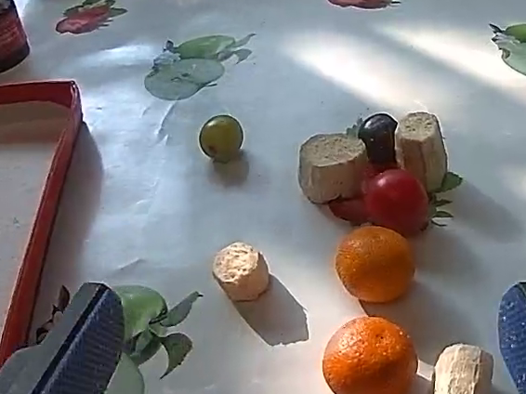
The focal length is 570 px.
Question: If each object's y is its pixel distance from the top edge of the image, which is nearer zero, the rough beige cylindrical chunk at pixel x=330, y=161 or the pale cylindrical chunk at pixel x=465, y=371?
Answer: The rough beige cylindrical chunk.

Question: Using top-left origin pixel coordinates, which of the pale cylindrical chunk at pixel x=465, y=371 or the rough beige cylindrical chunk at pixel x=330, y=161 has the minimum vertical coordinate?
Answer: The rough beige cylindrical chunk.

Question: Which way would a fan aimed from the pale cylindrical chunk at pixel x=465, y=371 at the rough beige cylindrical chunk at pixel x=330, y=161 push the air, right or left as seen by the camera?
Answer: Left.

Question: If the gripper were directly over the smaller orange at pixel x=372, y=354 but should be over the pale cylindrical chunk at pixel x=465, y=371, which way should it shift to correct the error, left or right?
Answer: Right.

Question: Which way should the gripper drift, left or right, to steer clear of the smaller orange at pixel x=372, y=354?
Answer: Left.

